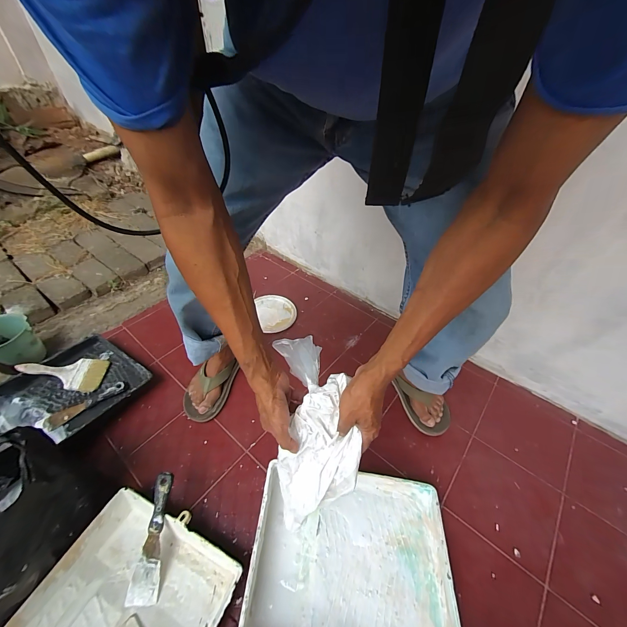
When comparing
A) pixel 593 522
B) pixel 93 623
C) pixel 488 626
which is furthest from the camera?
pixel 593 522

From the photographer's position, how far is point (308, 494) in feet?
1.370

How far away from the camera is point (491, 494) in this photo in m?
0.639

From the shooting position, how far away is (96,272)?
1.104 metres

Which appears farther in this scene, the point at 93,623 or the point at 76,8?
the point at 93,623

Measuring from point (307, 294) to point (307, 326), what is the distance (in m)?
0.172

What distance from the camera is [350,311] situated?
1061 millimetres

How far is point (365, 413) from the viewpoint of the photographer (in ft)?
1.172

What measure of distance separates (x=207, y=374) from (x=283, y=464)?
413 mm

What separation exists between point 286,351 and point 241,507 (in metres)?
0.390

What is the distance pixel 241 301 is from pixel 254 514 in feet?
1.624

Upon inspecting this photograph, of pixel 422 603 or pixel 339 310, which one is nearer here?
pixel 422 603

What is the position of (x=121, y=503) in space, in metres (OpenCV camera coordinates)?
(-0.383, 0.378, 0.545)

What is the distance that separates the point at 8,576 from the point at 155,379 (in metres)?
0.455

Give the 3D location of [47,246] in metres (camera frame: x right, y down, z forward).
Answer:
(-1.163, -0.291, 1.231)

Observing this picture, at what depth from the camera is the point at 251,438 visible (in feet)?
2.290

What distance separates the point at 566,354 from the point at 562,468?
274 mm

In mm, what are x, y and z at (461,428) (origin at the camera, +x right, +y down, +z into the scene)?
(381, 299, 742)

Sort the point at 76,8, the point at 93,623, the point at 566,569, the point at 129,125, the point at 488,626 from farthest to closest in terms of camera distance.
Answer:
the point at 566,569, the point at 488,626, the point at 93,623, the point at 129,125, the point at 76,8

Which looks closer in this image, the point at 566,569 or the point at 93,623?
the point at 93,623

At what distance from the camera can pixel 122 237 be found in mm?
1295

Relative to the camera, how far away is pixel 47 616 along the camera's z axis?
1.427 feet

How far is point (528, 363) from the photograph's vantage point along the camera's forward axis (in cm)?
79.6
